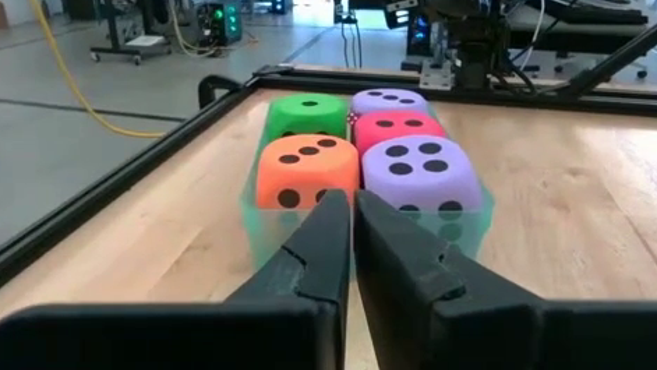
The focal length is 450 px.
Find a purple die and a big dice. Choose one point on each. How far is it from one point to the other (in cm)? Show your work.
Purple die: pixel (419, 172), depth ≈ 32.6 cm
Big dice: pixel (307, 165), depth ≈ 35.1 cm
Offset across the image ≈ 8.0 cm
Depth offset = 35.1 - 32.6 = 2.5 cm
Distance = sqrt(offset across the image^2 + depth offset^2) = sqrt(8.0^2 + 2.5^2) = 8.4 cm
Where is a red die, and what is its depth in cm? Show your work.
Pixel: (381, 126)
Opposite edges: (355, 137), (432, 118)
Apparent size = sqrt((432 - 355)^2 + (137 - 118)^2) = 79 px
Real size ≈ 7.8 cm
Distance from the camera = focal length * real size / apparent size = 450 * 7.8 / 79 = 44.4 cm
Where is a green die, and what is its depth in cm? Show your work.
Pixel: (304, 113)
Opposite edges: (267, 118), (347, 114)
Apparent size = sqrt((347 - 267)^2 + (118 - 114)^2) = 80 px
Real size ≈ 8.2 cm
Distance from the camera = focal length * real size / apparent size = 450 * 8.2 / 80 = 46.1 cm
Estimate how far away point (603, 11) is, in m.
0.979
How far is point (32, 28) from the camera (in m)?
5.807
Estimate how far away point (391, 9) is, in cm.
60.5
